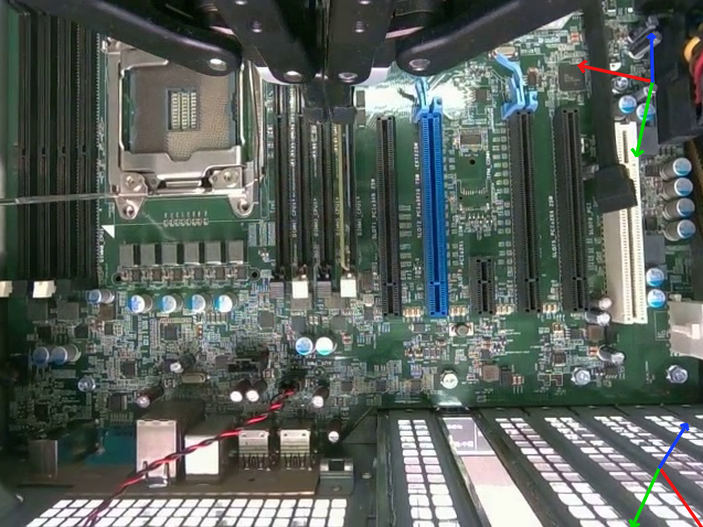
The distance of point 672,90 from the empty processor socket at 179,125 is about 21.9 cm.
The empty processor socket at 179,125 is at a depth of 20.4 cm.
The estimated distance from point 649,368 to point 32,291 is 27.5 cm.
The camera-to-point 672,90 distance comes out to 18.1 cm.
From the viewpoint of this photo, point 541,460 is 14.2 cm away.
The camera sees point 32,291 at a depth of 18.9 cm.
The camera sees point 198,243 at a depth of 19.9 cm.
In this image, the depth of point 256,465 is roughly 18.4 cm.
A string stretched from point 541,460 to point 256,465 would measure 11.3 cm.
